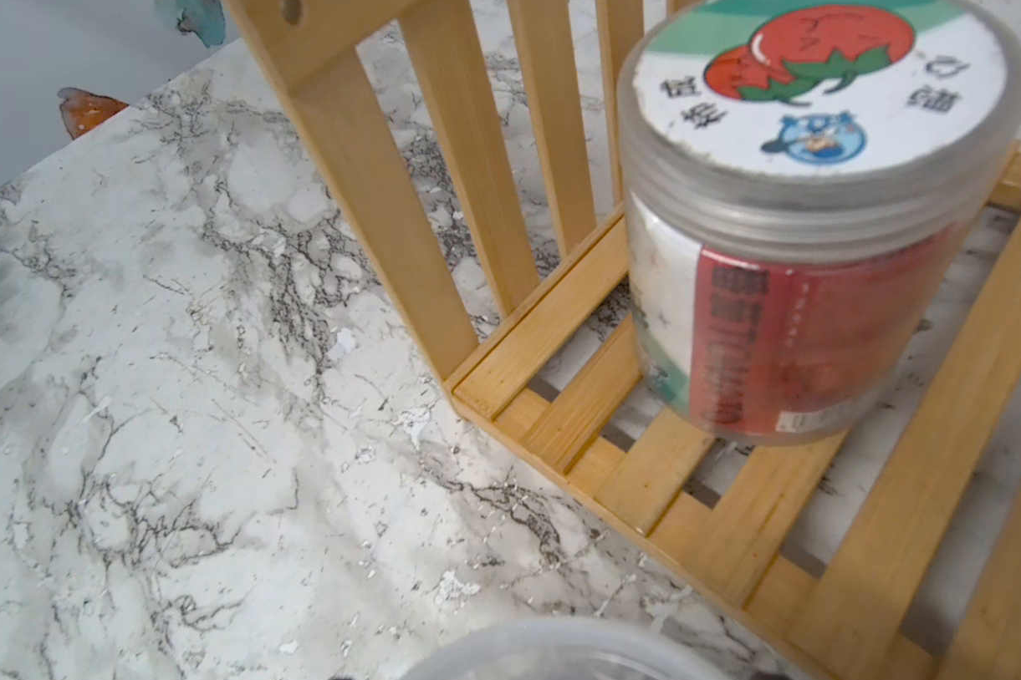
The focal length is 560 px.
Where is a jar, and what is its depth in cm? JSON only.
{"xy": [824, 104], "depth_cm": 11.4}
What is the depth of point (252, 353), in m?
0.27
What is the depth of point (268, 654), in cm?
18.7
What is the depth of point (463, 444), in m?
0.22
